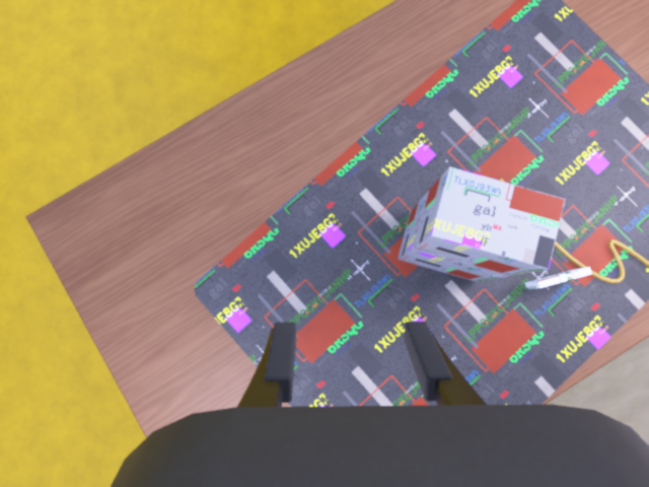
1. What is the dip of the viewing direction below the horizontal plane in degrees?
Approx. 83 deg.
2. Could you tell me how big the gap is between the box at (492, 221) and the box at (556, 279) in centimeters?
Approx. 6.2cm.
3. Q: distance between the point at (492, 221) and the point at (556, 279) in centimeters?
Approx. 23.0cm.
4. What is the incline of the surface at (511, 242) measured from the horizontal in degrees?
Approx. 0 deg.
